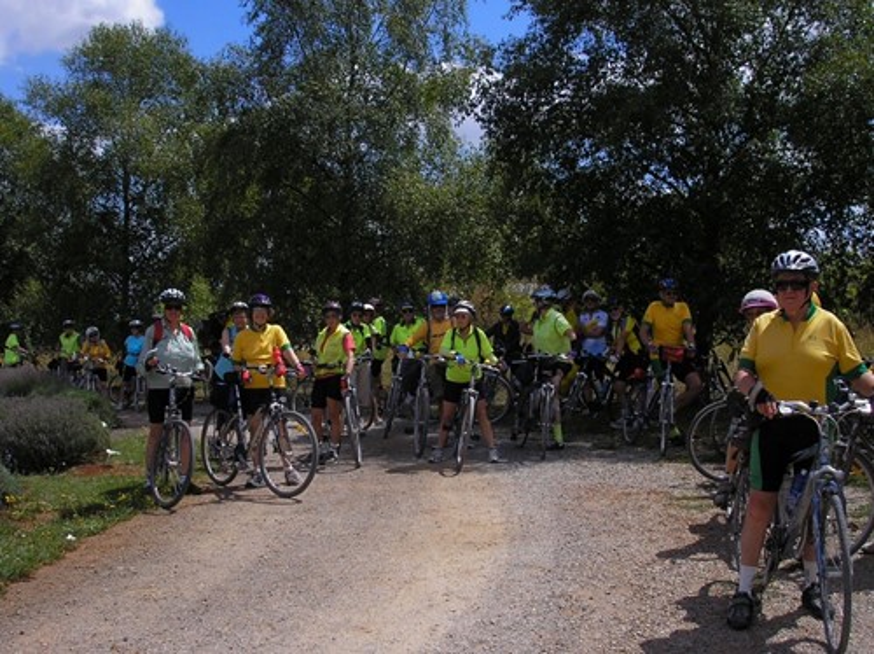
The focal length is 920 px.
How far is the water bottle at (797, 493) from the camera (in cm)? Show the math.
Edge pixels: (802, 469), (790, 512)
Real size ≈ 25.7 cm
Size in the image = √((802 − 790)² + (512 − 469)²) = 45 px
Distance = focal length × real size / size in the image = 920 × 25.7 / 45 = 525.4 cm
